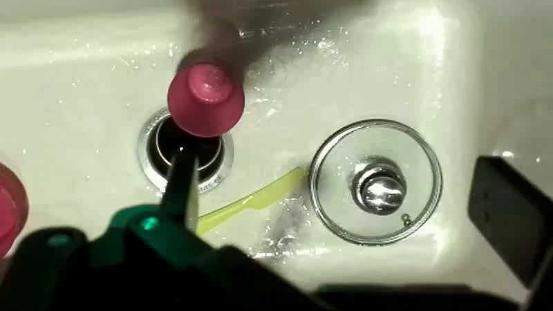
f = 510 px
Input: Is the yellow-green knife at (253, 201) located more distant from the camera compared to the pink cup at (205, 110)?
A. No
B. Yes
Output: B
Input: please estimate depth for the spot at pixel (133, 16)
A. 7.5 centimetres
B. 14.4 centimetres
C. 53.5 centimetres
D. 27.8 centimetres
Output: C
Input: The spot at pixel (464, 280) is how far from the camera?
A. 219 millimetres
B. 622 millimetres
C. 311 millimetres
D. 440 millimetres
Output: B
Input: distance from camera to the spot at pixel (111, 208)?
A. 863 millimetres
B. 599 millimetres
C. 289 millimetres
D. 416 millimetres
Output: B
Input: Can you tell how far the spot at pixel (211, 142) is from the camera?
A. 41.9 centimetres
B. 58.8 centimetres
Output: B
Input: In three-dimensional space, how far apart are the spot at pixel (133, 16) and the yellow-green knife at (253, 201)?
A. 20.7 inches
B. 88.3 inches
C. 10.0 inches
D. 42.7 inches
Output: C
